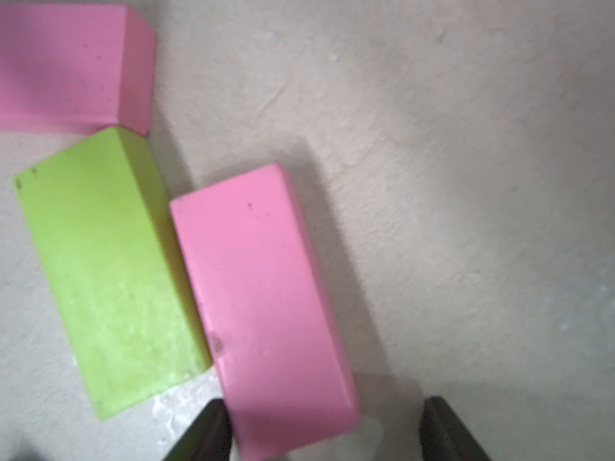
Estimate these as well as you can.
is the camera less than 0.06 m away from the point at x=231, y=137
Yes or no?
No
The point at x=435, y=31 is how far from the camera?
0.100 m
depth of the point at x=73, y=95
0.098 m
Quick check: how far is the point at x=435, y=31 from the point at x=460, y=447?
0.095 m
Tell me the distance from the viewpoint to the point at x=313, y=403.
0.089 m
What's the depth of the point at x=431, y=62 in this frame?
0.100 m
